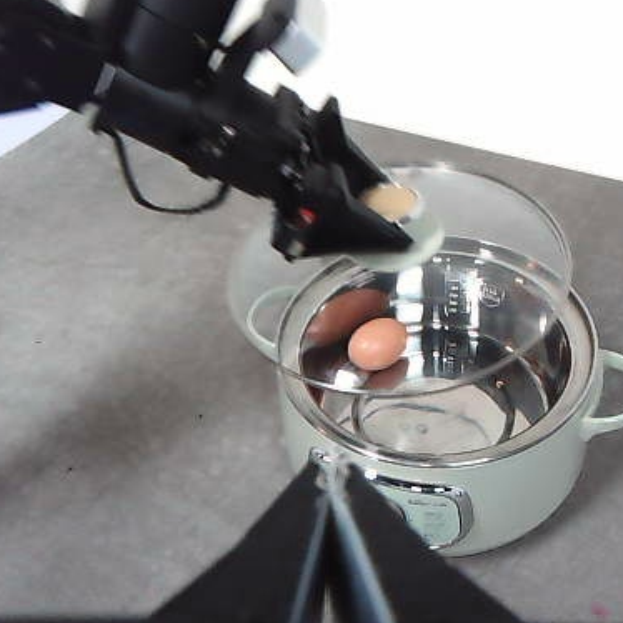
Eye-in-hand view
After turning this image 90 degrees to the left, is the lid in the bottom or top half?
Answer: Top.
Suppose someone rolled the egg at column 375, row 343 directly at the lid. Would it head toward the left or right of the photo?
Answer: Right.
